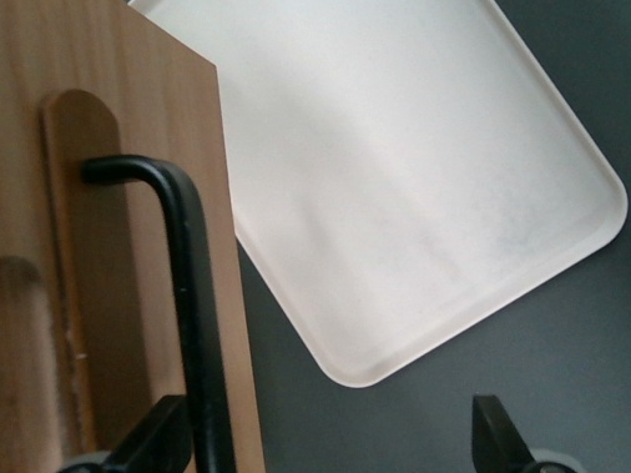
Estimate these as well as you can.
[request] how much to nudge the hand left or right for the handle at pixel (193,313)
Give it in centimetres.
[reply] 3.8 cm left
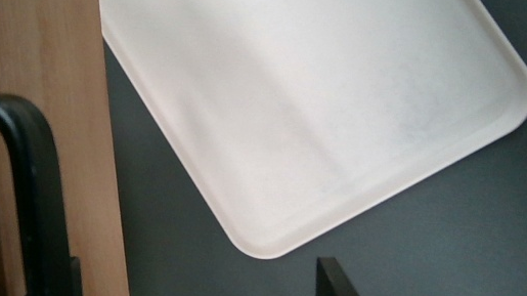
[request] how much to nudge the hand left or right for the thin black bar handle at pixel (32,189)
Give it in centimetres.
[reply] 3.9 cm left
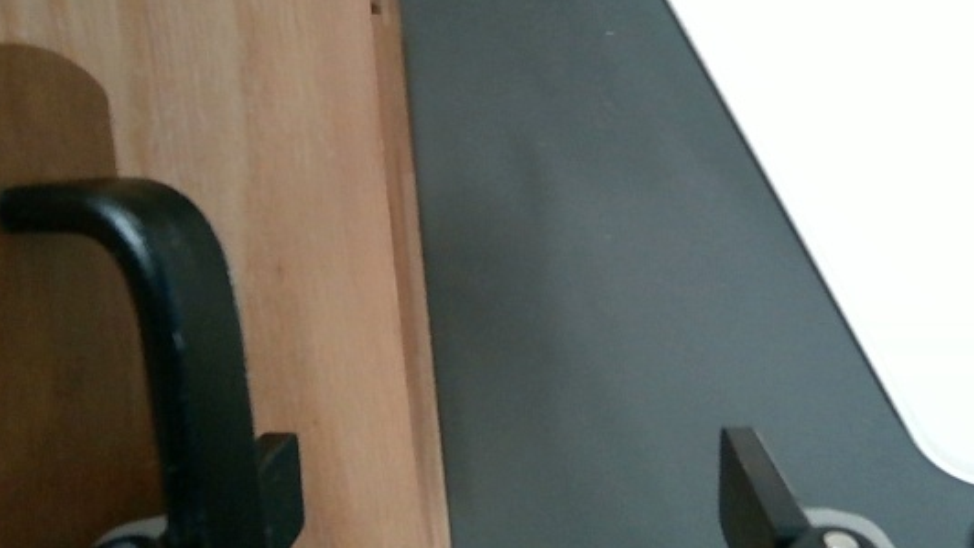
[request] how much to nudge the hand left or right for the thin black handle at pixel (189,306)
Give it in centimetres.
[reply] 4.0 cm left
